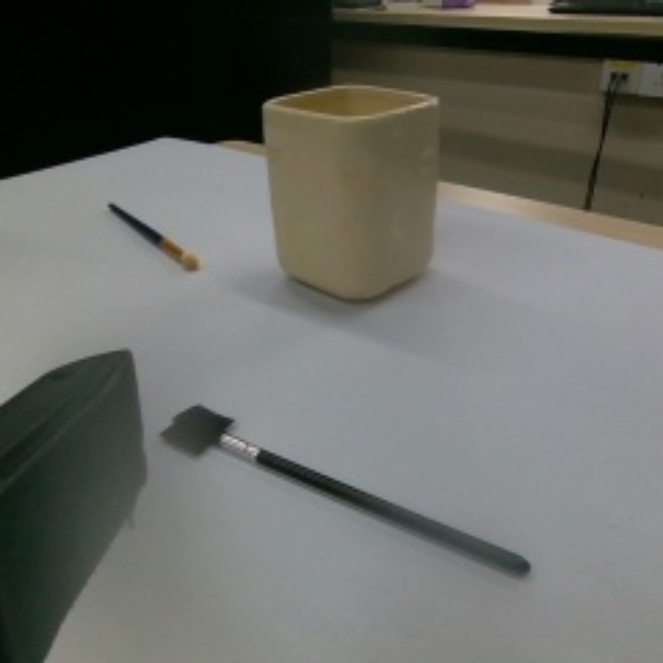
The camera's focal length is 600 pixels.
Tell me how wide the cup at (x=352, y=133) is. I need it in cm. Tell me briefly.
The breadth of the cup at (x=352, y=133) is about 9.7 centimetres.
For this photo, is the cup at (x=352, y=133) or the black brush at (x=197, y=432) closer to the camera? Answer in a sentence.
Looking at the cup at (x=352, y=133) and the black brush at (x=197, y=432), the camera sits closer to the black brush.
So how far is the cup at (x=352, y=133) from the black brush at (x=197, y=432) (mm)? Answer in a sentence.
The Euclidean distance from the cup at (x=352, y=133) to the black brush at (x=197, y=432) measures 165 millimetres.
